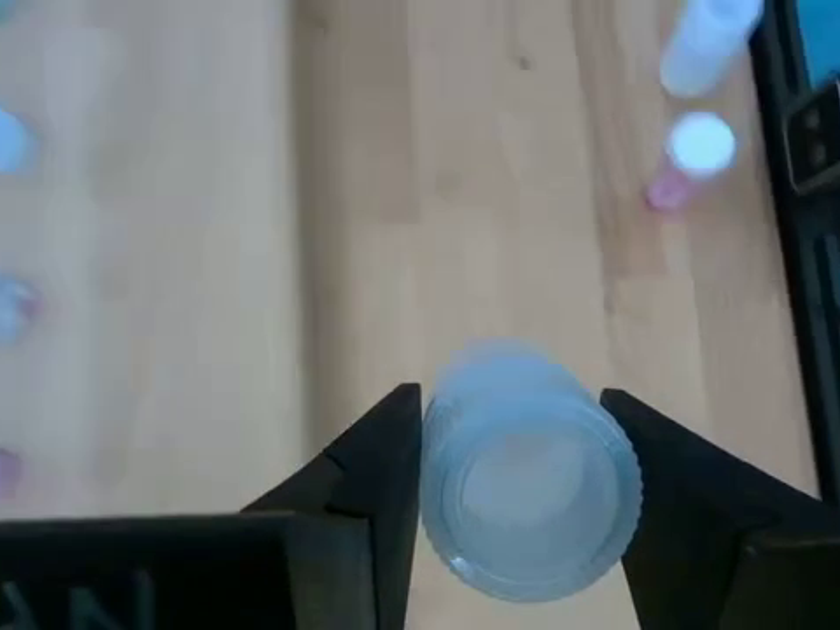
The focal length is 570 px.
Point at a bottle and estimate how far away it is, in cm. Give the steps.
Pixel: (692, 44)
Edges: (676, 28), (733, 55)
Apparent size = sqrt((733 - 676)**2 + (55 - 28)**2) = 63 px
Actual size ~ 3.1 cm
Depth = focal length * actual size / apparent size = 570 * 3.1 / 63 = 28.0 cm
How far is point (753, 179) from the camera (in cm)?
30.4
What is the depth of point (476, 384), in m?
0.09
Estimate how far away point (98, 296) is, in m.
0.27
